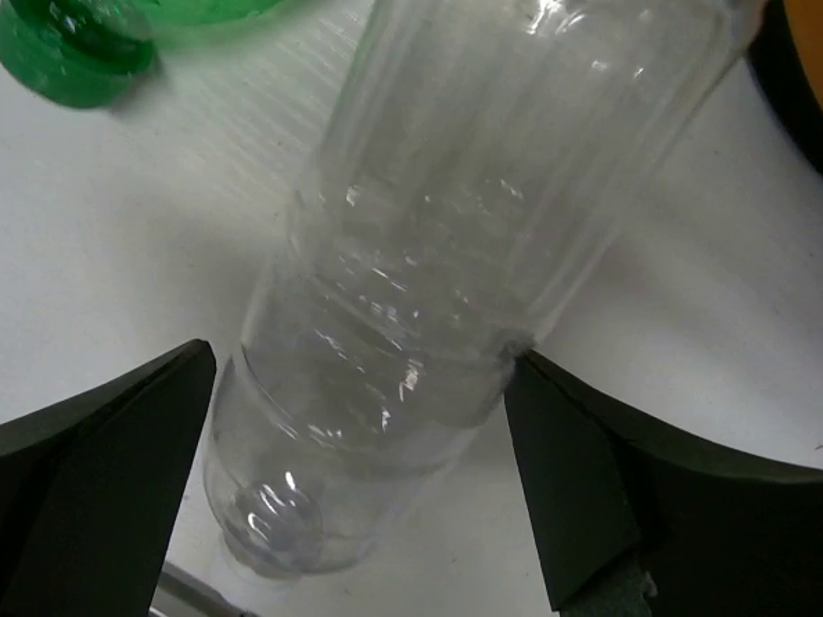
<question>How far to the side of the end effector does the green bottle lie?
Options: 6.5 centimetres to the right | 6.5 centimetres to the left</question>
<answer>6.5 centimetres to the left</answer>
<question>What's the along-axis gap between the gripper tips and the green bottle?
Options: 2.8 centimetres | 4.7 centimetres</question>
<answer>4.7 centimetres</answer>
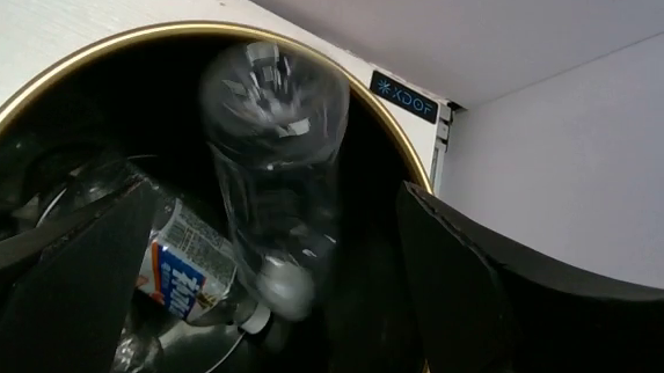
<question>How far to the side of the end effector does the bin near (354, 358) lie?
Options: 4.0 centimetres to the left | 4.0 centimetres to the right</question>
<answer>4.0 centimetres to the right</answer>
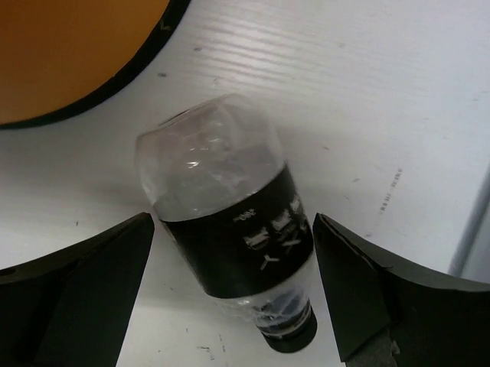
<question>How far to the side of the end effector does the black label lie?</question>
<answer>0.6 centimetres to the right.</answer>
